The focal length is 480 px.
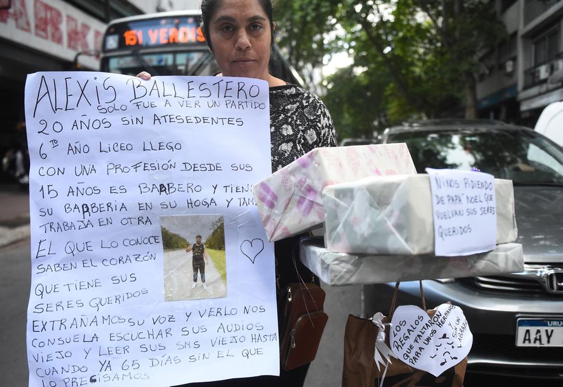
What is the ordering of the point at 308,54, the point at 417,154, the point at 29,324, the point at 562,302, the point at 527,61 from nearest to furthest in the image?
the point at 29,324, the point at 562,302, the point at 417,154, the point at 527,61, the point at 308,54

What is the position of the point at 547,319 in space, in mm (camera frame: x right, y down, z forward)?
(1386, 655, 2480)

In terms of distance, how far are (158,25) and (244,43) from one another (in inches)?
222

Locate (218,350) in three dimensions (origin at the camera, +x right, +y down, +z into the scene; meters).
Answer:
(-0.18, 0.45, 1.37)

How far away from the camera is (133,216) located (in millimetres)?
1343

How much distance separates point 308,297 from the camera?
1446 mm

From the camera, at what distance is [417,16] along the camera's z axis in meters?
23.3

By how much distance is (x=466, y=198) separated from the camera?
1.12 meters

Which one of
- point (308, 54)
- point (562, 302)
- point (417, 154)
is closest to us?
point (562, 302)

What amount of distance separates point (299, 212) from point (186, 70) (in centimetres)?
555

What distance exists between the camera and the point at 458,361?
1358 millimetres

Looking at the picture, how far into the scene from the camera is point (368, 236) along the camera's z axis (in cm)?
104

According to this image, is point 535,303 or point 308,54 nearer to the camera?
point 535,303

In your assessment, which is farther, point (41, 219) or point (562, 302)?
point (562, 302)

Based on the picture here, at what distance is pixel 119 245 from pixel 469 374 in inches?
83.1

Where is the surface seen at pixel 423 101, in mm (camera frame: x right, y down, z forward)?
(5750, -3728, 19188)

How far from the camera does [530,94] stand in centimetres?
1587

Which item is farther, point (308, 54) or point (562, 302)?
point (308, 54)

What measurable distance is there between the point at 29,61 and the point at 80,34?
2757 millimetres

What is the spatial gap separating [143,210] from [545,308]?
220 centimetres

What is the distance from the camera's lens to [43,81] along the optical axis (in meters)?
1.34

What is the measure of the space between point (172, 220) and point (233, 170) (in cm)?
23

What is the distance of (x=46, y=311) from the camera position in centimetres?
131
